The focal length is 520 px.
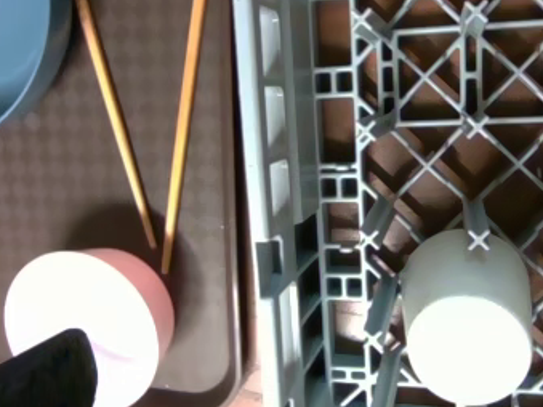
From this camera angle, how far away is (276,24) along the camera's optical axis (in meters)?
0.27

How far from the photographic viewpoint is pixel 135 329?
1.269 feet

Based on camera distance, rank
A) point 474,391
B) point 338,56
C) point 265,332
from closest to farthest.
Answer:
1. point 474,391
2. point 265,332
3. point 338,56

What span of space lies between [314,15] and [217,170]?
126mm

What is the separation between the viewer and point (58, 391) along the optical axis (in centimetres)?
9.0

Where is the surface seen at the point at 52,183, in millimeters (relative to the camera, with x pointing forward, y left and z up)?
(425, 166, 16)

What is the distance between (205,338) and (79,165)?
16.2 cm

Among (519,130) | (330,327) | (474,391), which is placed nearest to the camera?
(474,391)

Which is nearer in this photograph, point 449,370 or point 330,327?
point 449,370

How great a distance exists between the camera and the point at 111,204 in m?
0.41

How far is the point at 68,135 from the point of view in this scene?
0.41 metres

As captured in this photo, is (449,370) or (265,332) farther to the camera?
(265,332)

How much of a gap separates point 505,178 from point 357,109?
0.333 feet

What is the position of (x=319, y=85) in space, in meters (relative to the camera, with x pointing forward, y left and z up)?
(0.331, -0.032, 0.076)

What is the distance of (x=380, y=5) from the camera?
1.037 ft

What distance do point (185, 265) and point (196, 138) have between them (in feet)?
0.31

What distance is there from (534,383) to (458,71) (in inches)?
8.12

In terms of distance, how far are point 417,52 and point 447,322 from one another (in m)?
0.17

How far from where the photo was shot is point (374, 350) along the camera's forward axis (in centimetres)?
35.9

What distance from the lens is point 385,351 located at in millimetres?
342

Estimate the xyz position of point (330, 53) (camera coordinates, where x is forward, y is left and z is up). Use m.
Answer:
(0.330, -0.039, 0.097)

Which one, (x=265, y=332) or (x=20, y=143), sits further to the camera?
(x=20, y=143)

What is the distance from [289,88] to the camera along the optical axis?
0.964ft
